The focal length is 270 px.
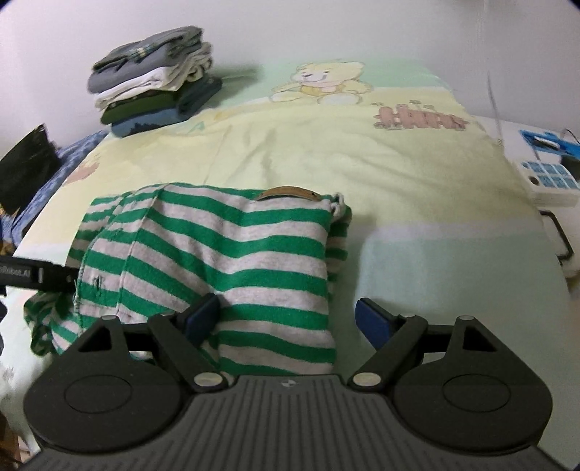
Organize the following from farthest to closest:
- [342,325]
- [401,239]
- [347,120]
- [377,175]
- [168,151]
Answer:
[168,151], [347,120], [377,175], [401,239], [342,325]

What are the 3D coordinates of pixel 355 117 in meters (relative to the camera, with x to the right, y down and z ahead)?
(0.084, -0.153, 0.317)

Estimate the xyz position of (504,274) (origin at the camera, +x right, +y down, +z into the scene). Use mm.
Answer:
(151, 27, 146)

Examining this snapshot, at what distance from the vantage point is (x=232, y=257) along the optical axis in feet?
0.496

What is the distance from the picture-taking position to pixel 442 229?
182mm

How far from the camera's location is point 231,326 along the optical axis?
0.425 ft

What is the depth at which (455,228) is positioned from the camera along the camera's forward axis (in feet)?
0.591

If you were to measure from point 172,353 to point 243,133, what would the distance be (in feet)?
1.062

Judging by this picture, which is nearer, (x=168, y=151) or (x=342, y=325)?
(x=342, y=325)

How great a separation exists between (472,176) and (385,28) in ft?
1.533

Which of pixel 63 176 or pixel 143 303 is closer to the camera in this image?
pixel 143 303

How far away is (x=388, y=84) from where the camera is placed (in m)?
0.383

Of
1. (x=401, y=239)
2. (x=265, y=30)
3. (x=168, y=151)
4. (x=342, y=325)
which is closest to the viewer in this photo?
(x=342, y=325)

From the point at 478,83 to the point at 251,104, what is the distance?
559 mm

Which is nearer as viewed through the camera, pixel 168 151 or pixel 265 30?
pixel 168 151

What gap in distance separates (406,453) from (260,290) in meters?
0.109

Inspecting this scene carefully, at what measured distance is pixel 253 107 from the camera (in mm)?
398

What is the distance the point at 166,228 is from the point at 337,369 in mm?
128

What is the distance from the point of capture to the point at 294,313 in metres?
0.127

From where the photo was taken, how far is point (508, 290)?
13.8 centimetres

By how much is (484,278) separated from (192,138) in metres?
0.398

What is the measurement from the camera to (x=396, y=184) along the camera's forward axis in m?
0.222

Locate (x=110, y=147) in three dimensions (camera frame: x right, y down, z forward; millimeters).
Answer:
(-380, -188, 459)
